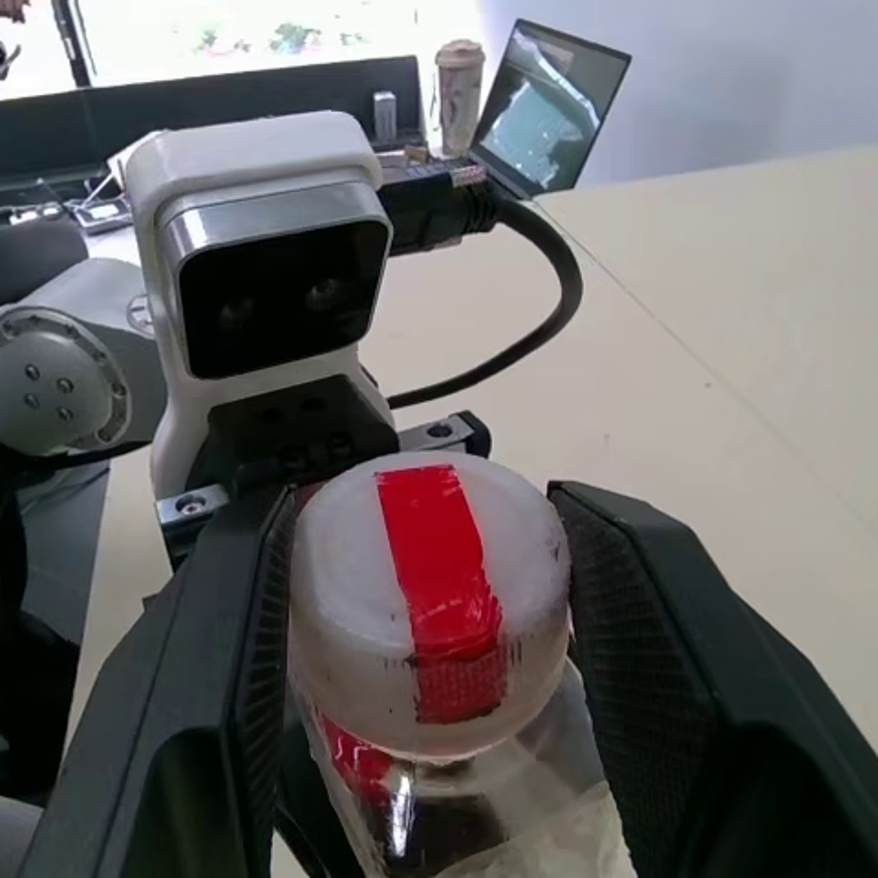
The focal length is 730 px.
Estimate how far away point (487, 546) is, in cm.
9.0
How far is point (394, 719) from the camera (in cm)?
8.5
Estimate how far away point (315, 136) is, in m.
0.128
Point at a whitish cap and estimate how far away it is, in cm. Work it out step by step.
Position in the image: (425, 588)
Edges: (430, 454), (430, 756)
Apparent span = 756 - 454 = 302 px
True span: about 3.9 cm
Depth = focal length * true span / apparent span = 730 * 3.9 / 302 = 9.4 cm
